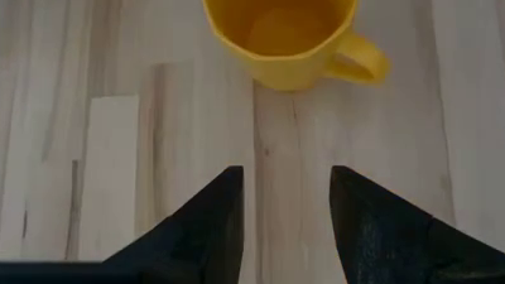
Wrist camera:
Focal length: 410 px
Question for the scene: gripper goes 48cm ahead in its facing direction — is the yellow-orange mug still beyond it? Write 1 for yes and 0 for no.
0
Along the gripper frame's vertical axis, how far is the yellow-orange mug from where the gripper points, in centimeters? Leave out the unit. Positive means up.
3.1
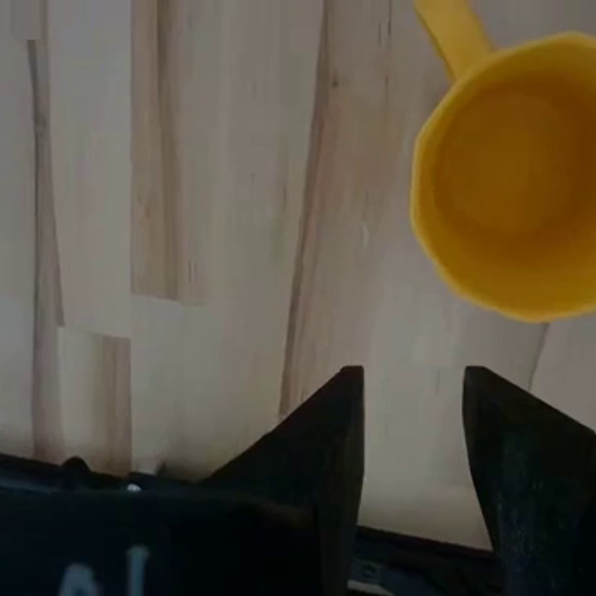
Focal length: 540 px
Question for the scene: gripper goes 20cm ahead in its facing direction — is the yellow-orange mug still beyond it? Write 1 for yes and 0 for no.
0
Along the gripper frame's vertical axis, how far is the yellow handle from where the gripper points, in centimeters? Leave out the unit. Use signs: + is up.
7.5
